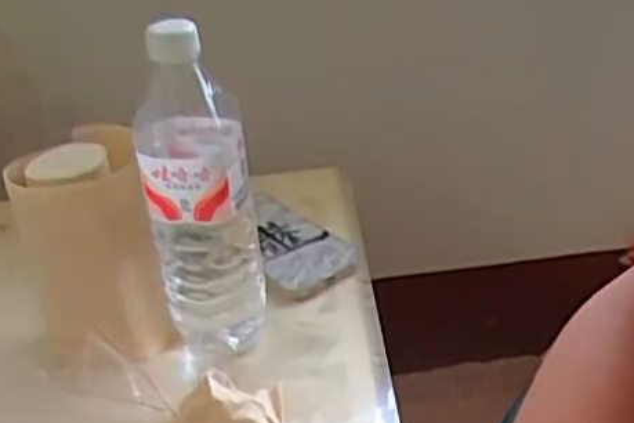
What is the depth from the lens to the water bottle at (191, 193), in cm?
52.2
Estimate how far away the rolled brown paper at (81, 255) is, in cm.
54.5
